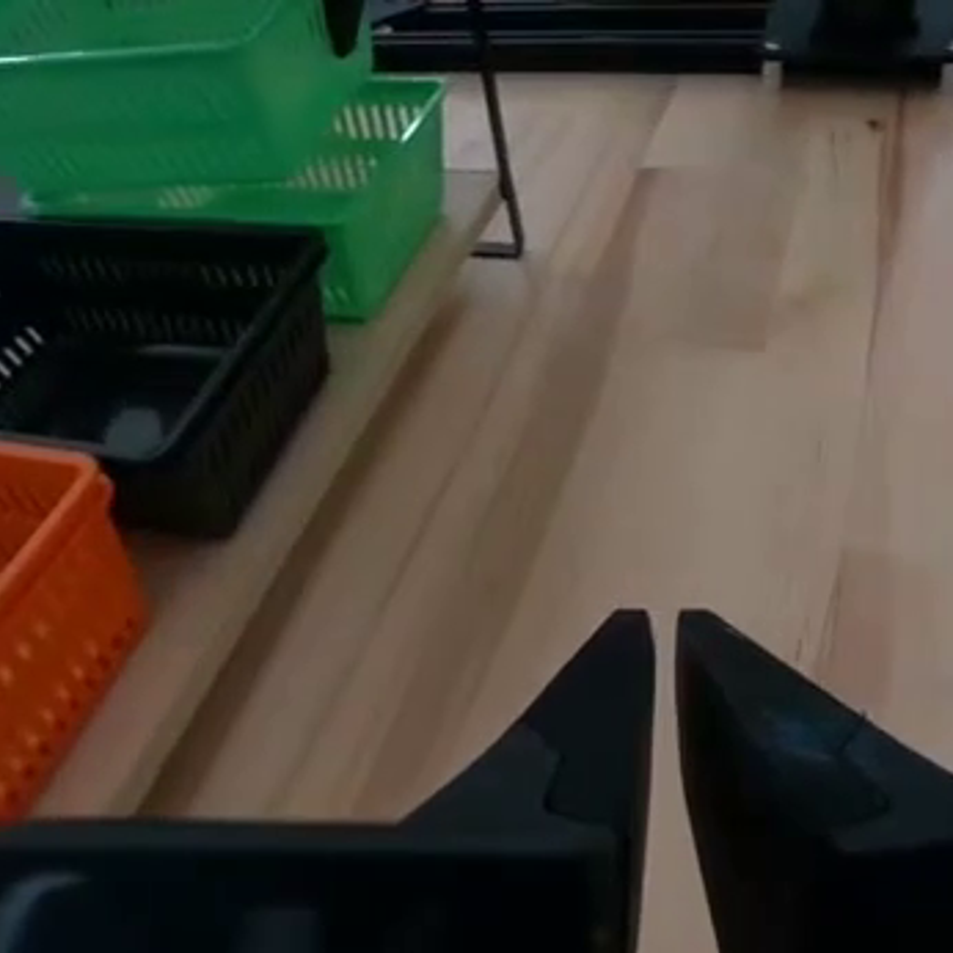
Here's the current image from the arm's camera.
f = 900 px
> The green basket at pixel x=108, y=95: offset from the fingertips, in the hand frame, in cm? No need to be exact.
18 cm to the left, 9 cm up and 25 cm forward in the hand's frame.
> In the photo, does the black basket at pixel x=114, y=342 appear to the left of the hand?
Yes
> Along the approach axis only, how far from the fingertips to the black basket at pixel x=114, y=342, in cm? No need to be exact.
I'd say 27 cm.
